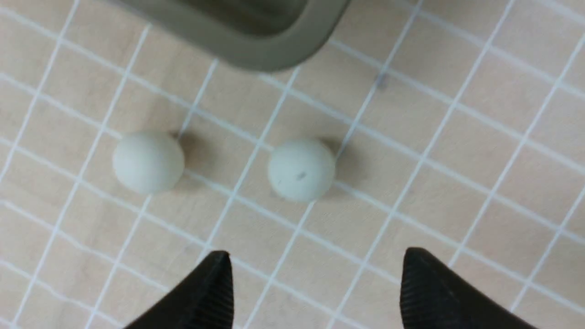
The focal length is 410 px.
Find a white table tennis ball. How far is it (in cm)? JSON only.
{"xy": [149, 158], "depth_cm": 23.4}
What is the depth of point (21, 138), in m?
0.28
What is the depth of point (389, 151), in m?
0.26
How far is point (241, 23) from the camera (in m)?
0.25
